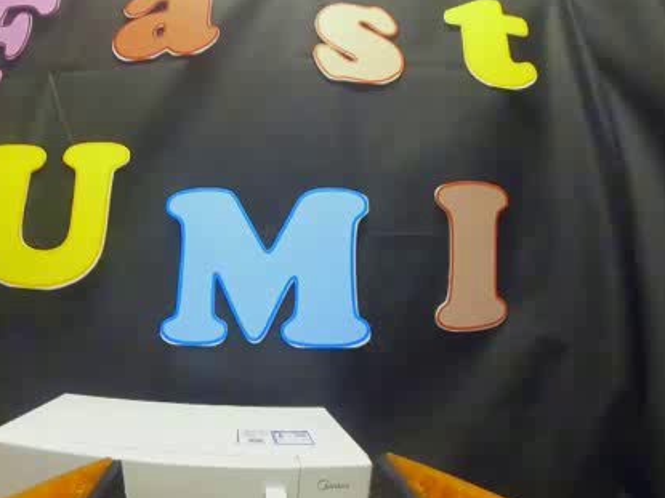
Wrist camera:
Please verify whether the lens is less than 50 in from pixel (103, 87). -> Yes.
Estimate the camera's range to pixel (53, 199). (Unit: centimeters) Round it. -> 84 cm.
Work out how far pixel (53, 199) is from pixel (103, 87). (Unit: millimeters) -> Estimated: 277 mm.
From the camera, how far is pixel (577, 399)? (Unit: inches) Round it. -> 33 in or so.
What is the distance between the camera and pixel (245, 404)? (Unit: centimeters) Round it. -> Maybe 81 cm.
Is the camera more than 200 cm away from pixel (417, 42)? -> No.
